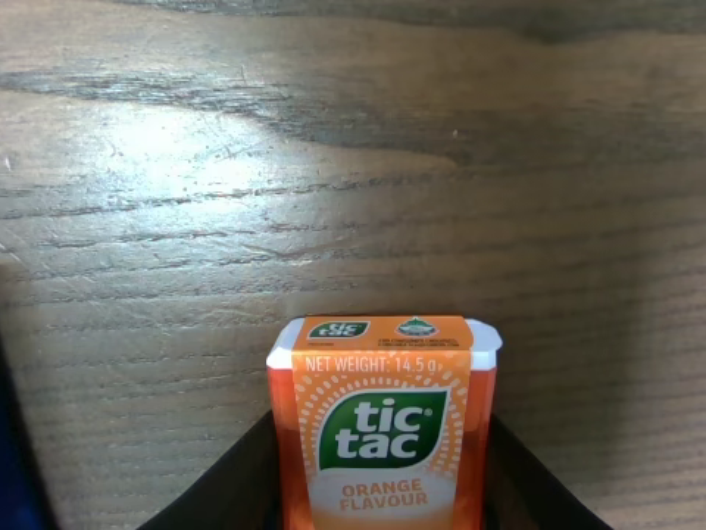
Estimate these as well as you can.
closest between the orange mint box seen at <383, 420> and the point at <121, 418> ... orange mint box seen at <383, 420>
camera depth of the point at <187, 340> (inches) ... 3.7
distance from camera to the point at <675, 242> (inches) ... 3.6
the point at <622, 155> z distance from camera (inches) ... 3.4
point-to-point distance the orange mint box seen at <383, 420>–the point at <187, 340> (inches) ... 1.7
the point at <155, 326> distance from lens (inches) ... 3.6
the point at <536, 146> z-depth (inches) ... 3.4
